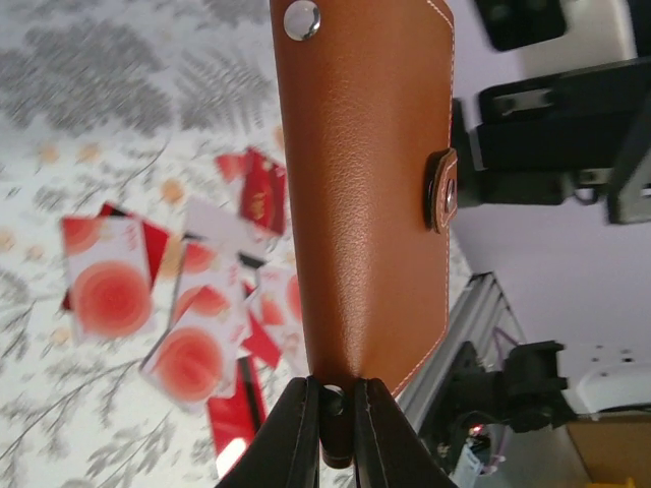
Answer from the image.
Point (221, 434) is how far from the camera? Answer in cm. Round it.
33 centimetres
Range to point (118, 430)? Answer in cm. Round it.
28 centimetres
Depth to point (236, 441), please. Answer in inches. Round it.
13 inches
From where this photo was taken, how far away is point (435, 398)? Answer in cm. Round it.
55 centimetres
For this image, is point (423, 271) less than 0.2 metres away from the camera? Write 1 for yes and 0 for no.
1
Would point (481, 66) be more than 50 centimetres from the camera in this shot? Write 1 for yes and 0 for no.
1
